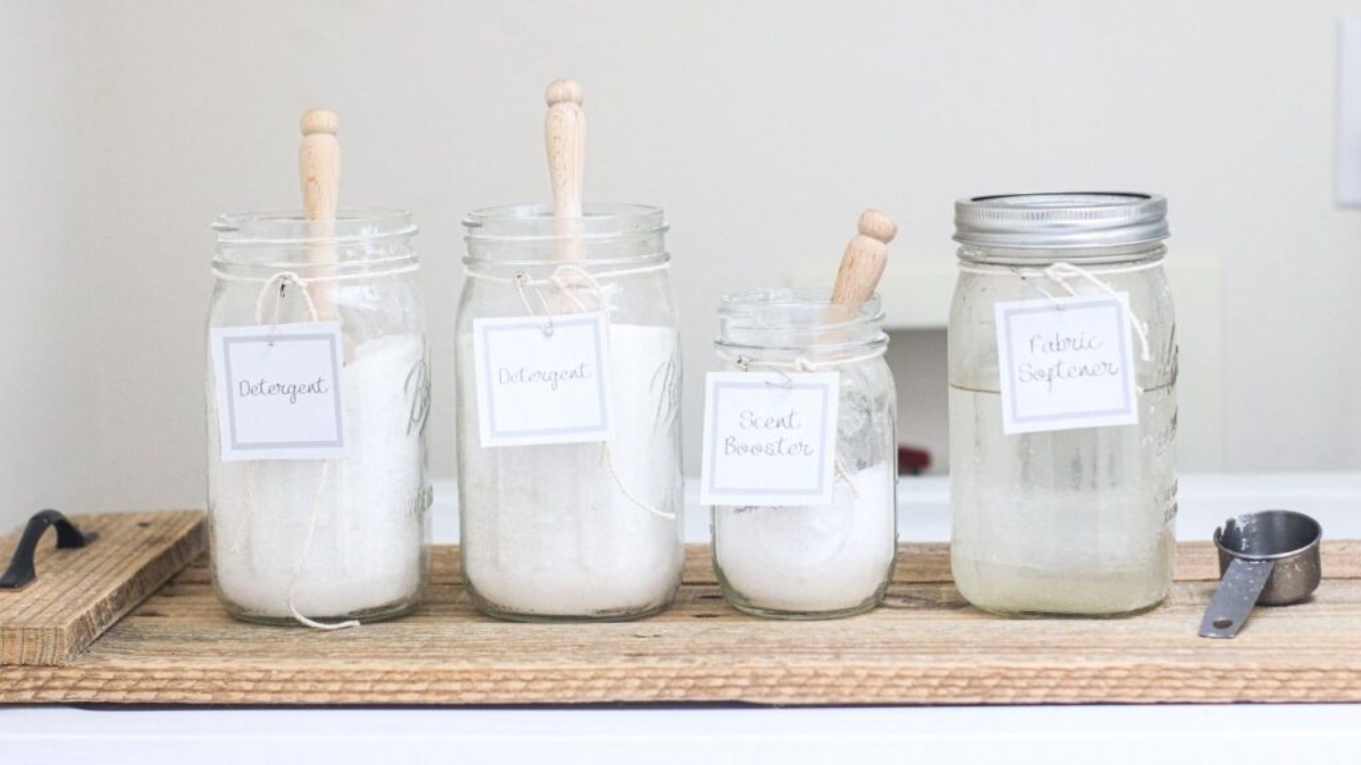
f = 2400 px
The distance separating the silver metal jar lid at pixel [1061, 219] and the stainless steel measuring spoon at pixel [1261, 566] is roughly 6.9 inches.
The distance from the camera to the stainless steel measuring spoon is 40.3 inches.
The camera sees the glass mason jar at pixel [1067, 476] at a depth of 39.2 inches.
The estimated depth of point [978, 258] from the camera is 39.7 inches.
